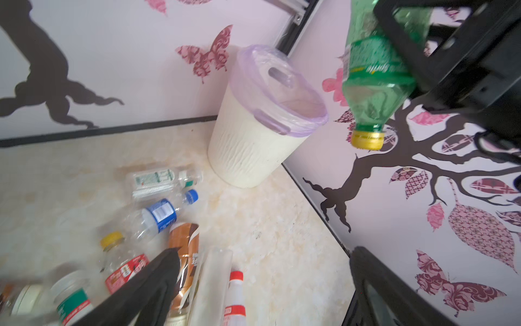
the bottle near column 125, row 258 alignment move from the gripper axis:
left by 23 cm; down by 20 cm
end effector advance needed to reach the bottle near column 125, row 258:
14 cm
